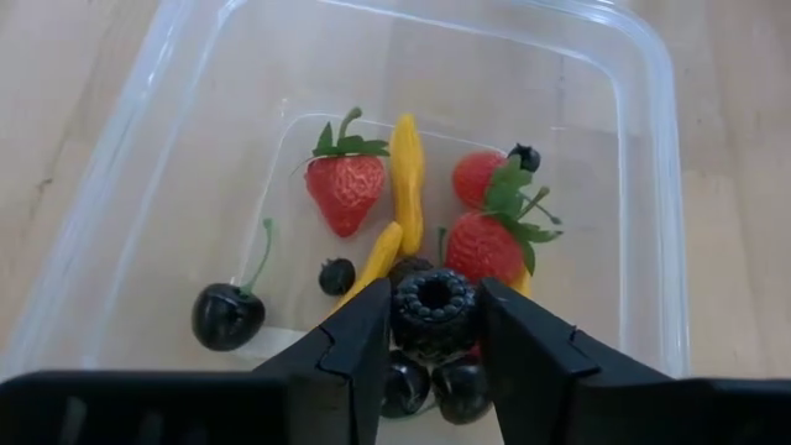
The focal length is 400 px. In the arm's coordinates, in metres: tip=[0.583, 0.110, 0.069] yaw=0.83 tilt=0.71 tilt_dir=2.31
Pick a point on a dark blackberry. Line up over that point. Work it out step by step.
Dark blackberry: at (435, 307)
Spot straight below the gripper: (436, 296)
Error right in the picture ≈ -0.002 m
Error up in the picture ≈ -0.004 m
Picture right, in the arm's axes = (cos(yaw), sin(yaw)) = (cos(0.83), sin(0.83)) = (0.675, 0.738)
Picture up, in the arm's axes = (-sin(yaw), cos(yaw)) = (-0.738, 0.675)
Move = error right * picture right + error up * picture up = -0.002 * (0.675, 0.738) + (-0.004) * (-0.738, 0.675) = (0.002, -0.004) m
Target = tip + move = (0.583, 0.110) + (0.002, -0.004) = (0.585, 0.106) m
Distance to move = sqrt(0.002^2 + (-0.004)^2) = 0.004 m
Lined up to begin with (within 0.02 m)? 0.004 < 0.02, so yes
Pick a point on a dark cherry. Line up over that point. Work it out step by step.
Dark cherry: at (228, 314)
Spot straight below the gripper: (436, 296)
Error right in the picture ≈ -0.069 m
Error up in the picture ≈ 0.000 m
Picture right, in the arm's axes = (cos(yaw), sin(yaw)) = (cos(0.83), sin(0.83)) = (0.675, 0.738)
Picture up, in the arm's axes = (-sin(yaw), cos(yaw)) = (-0.738, 0.675)
Move = error right * picture right + error up * picture up = -0.069 * (0.675, 0.738) + 0.000 * (-0.738, 0.675) = (-0.047, -0.051) m
Target = tip + move = (0.583, 0.110) + (-0.047, -0.051) = (0.536, 0.059) m
Distance to move = sqrt((-0.047)^2 + (-0.051)^2) = 0.069 m
Lined up to begin with (within 0.02 m)? 0.069 >= 0.02, so no
